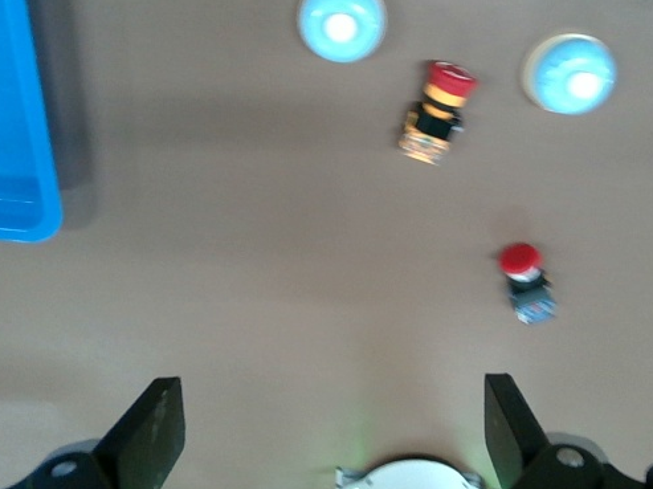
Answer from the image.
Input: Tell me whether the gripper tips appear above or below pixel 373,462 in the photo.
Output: above
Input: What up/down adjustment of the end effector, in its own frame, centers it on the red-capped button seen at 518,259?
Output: down 3.5cm
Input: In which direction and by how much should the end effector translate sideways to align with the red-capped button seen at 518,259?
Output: right 15.6cm
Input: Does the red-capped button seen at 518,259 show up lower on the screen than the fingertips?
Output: no
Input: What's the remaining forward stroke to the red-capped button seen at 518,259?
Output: approximately 31.6cm
